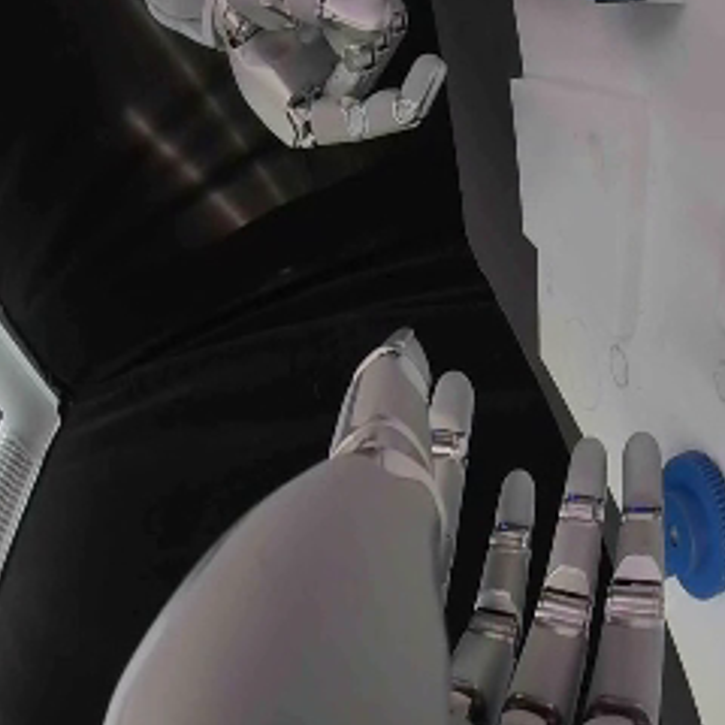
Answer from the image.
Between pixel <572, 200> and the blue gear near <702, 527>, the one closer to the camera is the blue gear near <702, 527>.
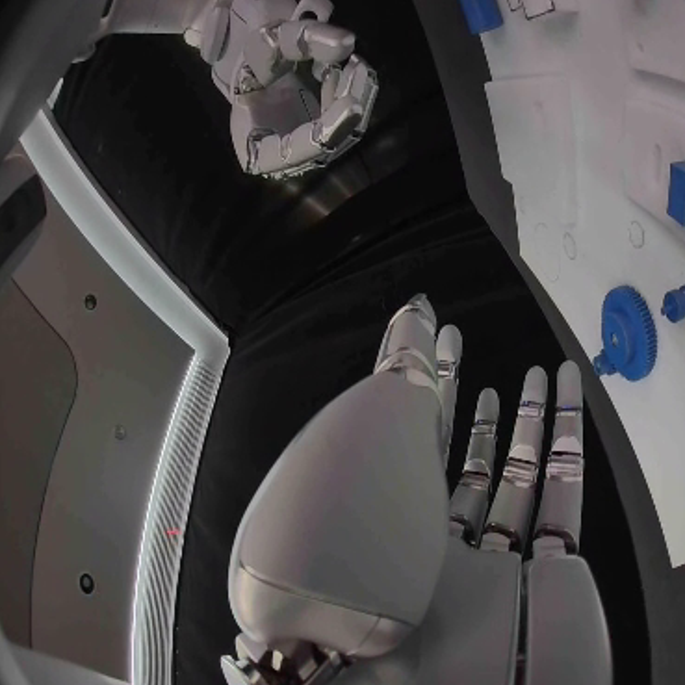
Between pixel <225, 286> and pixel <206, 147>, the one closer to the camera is pixel <206, 147>.
